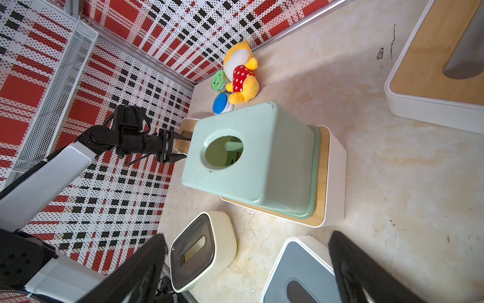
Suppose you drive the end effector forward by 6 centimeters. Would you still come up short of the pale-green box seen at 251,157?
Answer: Yes.
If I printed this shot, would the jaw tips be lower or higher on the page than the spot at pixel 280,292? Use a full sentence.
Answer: In the shot, the jaw tips appear higher than the spot at pixel 280,292.
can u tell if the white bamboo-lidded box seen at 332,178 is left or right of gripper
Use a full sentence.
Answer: Horizontally, the white bamboo-lidded box seen at 332,178 is offset from the gripper to the right.
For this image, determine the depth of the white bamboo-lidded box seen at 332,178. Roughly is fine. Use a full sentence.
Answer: The z-distance from the camera to the white bamboo-lidded box seen at 332,178 is 23 centimeters.
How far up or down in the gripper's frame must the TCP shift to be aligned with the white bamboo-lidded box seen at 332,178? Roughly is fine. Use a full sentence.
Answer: The up/down move of the end effector in its own frame that lines it up with the white bamboo-lidded box seen at 332,178 is 5 centimeters down.
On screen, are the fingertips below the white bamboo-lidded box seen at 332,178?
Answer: Yes.
